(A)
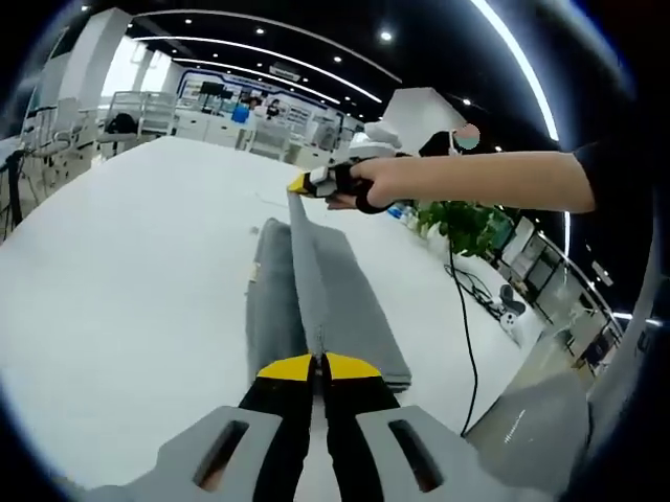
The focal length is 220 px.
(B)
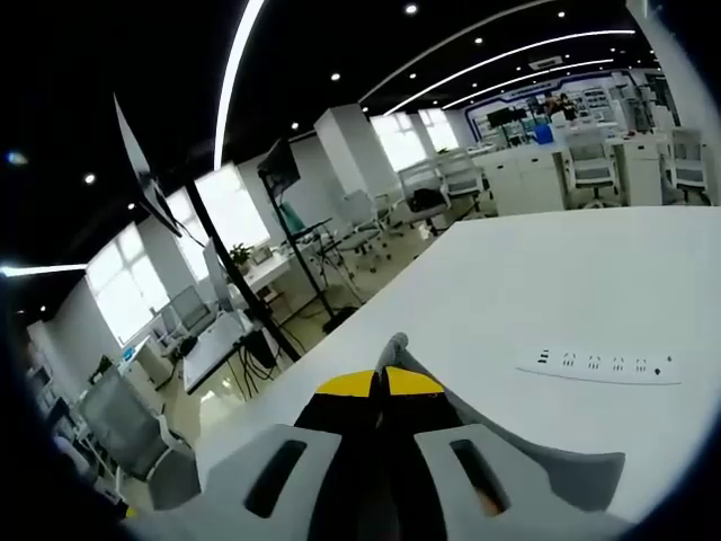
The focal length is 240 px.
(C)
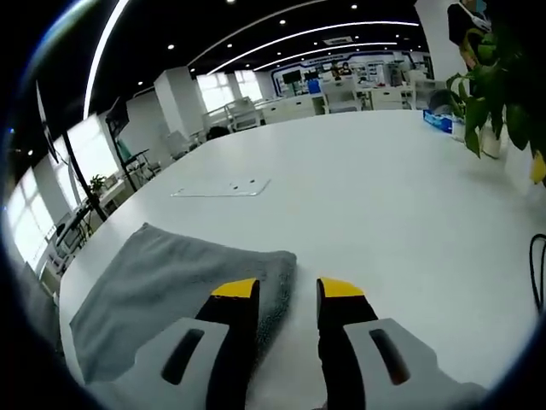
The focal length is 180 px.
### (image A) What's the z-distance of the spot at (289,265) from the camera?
The camera is separated from the spot at (289,265) by 12.9 inches.

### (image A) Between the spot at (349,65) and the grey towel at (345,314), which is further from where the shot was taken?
Between the grey towel at (345,314) and the spot at (349,65), the more distant from the lens is the spot at (349,65).

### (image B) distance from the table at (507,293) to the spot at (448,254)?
The distance of the table at (507,293) from the spot at (448,254) is about 12.0 inches.

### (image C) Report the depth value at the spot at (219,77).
From the lens, the spot at (219,77) is about 191.3 inches away.

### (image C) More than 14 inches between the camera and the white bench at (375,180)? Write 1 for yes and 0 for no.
0

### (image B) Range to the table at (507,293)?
Measured from the camera, the table at (507,293) is 17.3 inches away.

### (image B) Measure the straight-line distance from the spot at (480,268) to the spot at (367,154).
Going straight from the spot at (480,268) to the spot at (367,154) covers 163.5 inches.

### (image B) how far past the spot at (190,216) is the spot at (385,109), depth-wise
Relative to the spot at (190,216), the spot at (385,109) is further back by 62.5 inches.

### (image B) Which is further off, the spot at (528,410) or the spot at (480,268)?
Between the spot at (480,268) and the spot at (528,410), the one that lies farther from the camera is the spot at (480,268).

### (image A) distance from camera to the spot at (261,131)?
The estimated depth of the spot at (261,131) from the camera is 94.0 inches.

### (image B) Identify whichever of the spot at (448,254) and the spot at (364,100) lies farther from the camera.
In terms of distance to the camera, between the spot at (448,254) and the spot at (364,100) the larger belongs to the spot at (364,100).

